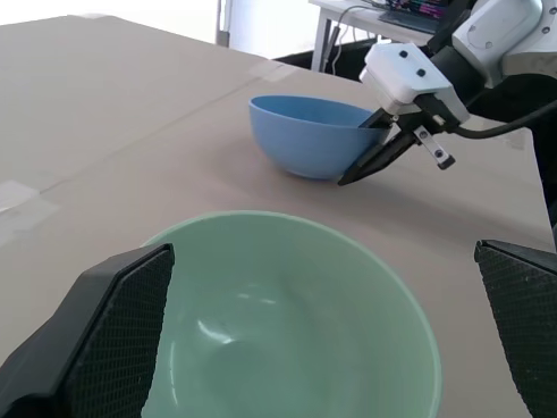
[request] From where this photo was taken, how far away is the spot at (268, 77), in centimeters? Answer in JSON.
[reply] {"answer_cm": 70.8}
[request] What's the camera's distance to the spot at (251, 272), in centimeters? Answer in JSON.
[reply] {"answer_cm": 24.0}
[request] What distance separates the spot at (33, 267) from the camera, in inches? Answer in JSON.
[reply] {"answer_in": 11.1}
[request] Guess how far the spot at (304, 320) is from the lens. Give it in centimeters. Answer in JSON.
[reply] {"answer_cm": 23.4}
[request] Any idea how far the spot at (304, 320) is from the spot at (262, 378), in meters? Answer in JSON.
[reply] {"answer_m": 0.036}
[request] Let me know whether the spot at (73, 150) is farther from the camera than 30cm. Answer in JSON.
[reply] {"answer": true}
